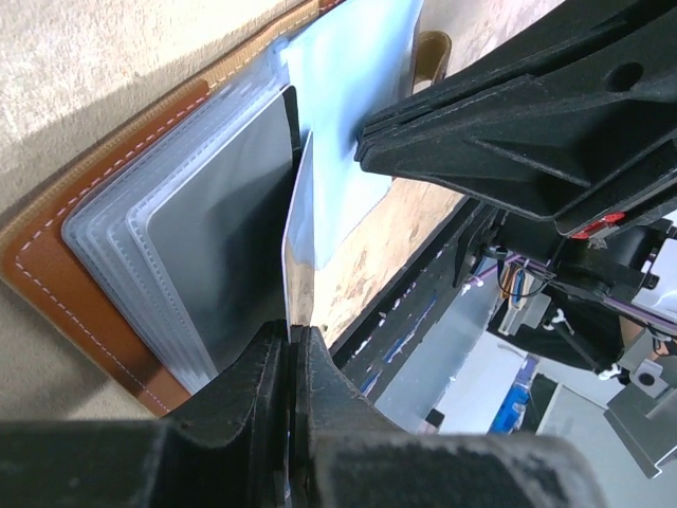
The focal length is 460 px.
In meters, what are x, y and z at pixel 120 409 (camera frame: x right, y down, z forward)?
(-0.066, 0.047, 0.133)

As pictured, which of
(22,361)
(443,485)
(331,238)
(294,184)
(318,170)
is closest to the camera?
(443,485)

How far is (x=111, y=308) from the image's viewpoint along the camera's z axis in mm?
100

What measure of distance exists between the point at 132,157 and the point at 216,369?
65 mm

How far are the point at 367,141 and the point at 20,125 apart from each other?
10.9 centimetres

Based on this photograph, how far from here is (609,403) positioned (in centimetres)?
98.4

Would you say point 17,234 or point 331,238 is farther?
point 331,238

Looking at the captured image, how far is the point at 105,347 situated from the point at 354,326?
197 mm

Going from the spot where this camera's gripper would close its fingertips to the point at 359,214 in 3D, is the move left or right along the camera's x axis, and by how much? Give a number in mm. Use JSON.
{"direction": "right", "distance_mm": 24}

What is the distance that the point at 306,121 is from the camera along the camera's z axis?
5.15 inches

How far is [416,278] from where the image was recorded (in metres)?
0.353

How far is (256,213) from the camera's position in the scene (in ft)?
0.386

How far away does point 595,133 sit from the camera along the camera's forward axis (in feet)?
0.523

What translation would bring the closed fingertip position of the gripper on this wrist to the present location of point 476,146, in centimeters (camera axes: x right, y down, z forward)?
(6.2, -6.2, 1.0)

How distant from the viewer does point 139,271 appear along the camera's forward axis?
0.299 feet

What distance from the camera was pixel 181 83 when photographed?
0.103 meters

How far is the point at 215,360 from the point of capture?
12.6cm

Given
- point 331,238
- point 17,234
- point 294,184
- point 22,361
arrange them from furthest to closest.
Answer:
1. point 331,238
2. point 294,184
3. point 22,361
4. point 17,234

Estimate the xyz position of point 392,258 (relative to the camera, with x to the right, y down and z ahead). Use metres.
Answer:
(0.035, 0.003, 0.296)

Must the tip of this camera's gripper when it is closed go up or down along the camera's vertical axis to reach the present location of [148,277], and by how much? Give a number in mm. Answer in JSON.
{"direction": "up", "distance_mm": 21}

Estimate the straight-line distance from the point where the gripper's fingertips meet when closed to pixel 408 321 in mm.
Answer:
249

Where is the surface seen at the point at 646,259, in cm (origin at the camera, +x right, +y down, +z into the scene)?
(26.9, 0.5, 40.7)

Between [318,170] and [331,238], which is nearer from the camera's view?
[318,170]

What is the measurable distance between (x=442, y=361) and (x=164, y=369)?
0.578 m

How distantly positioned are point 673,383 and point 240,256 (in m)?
0.978

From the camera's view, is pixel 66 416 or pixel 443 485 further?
pixel 66 416

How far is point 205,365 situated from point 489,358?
10.925 ft
